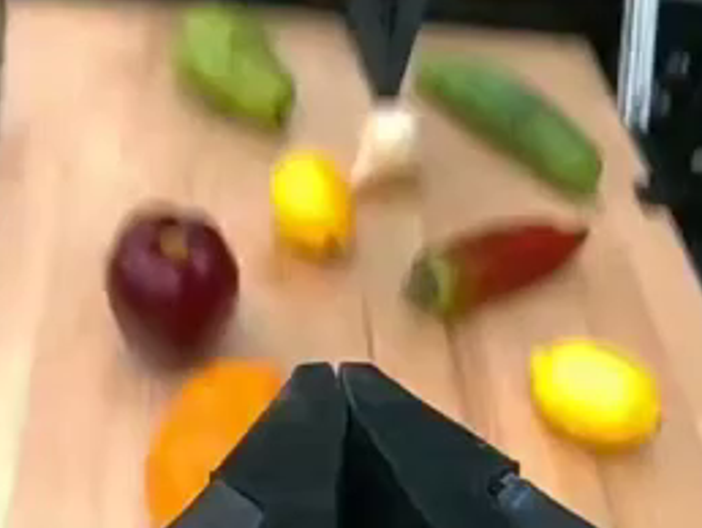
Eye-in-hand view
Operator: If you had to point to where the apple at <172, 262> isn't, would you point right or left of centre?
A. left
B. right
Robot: B. right
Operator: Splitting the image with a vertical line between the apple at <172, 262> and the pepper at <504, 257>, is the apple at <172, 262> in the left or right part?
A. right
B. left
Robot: B. left
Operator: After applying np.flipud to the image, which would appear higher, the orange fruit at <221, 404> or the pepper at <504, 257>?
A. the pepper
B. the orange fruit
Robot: B. the orange fruit
